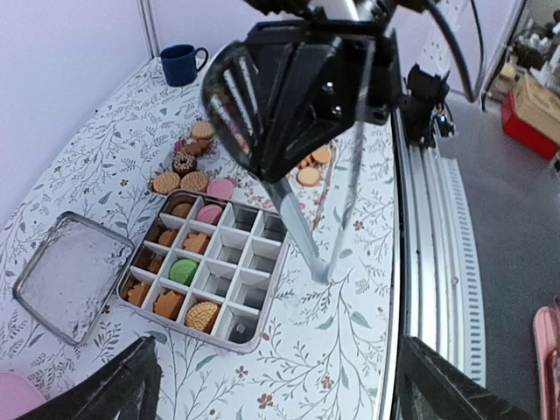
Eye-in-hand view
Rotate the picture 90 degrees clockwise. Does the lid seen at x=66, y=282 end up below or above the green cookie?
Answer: above
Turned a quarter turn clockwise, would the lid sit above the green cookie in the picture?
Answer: yes
